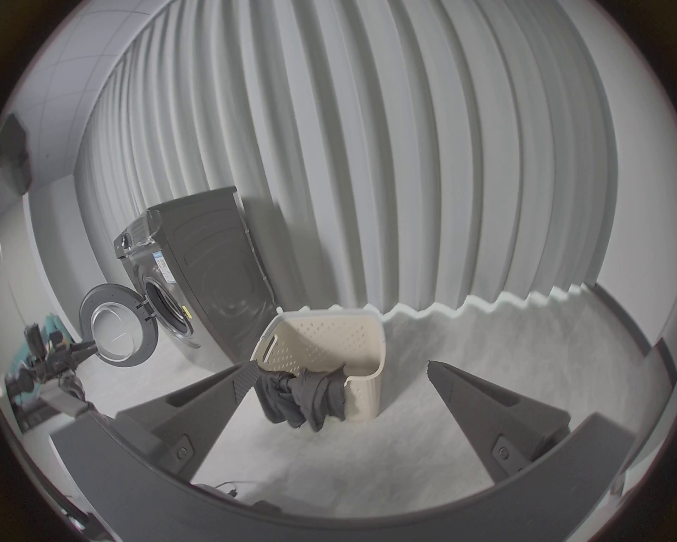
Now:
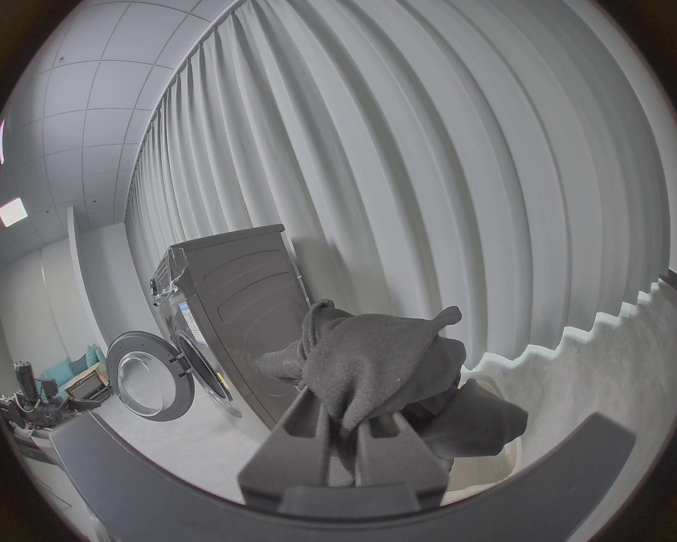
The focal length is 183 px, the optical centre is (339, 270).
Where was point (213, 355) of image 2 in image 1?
[181, 292]
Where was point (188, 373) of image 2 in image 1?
[153, 316]
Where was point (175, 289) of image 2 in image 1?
[151, 242]
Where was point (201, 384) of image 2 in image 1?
[164, 325]
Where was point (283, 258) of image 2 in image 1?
[234, 215]
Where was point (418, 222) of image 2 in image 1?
[347, 195]
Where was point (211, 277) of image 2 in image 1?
[178, 231]
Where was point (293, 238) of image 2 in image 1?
[243, 197]
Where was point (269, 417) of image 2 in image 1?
[224, 343]
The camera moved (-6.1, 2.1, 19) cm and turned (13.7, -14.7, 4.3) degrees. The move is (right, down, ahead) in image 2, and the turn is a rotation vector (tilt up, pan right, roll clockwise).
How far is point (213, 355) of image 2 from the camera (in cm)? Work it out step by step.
In image 1: (181, 292)
Lens distortion: too large to triangulate
Depth ≈ 36.2 cm
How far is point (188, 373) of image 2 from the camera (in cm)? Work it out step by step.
In image 1: (153, 316)
Lens distortion: too large to triangulate
Depth ≈ 60.9 cm
